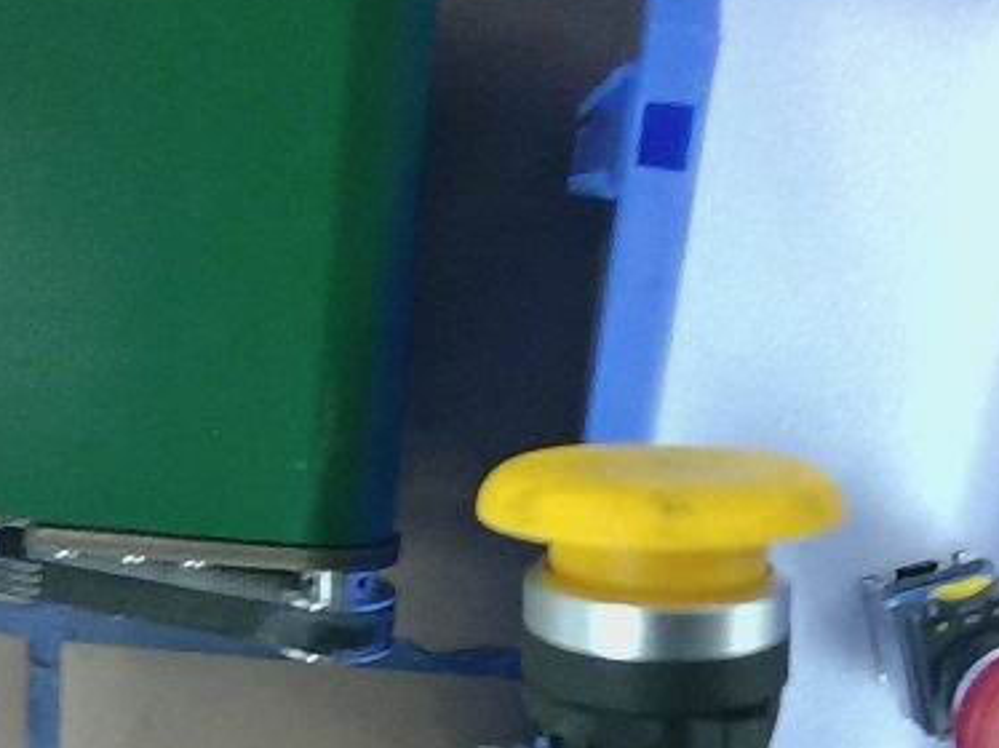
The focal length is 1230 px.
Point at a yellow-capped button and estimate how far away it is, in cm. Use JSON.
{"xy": [639, 522], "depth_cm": 13.4}
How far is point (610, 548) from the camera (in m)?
0.14
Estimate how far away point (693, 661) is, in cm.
13.6
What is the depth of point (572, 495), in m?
0.14
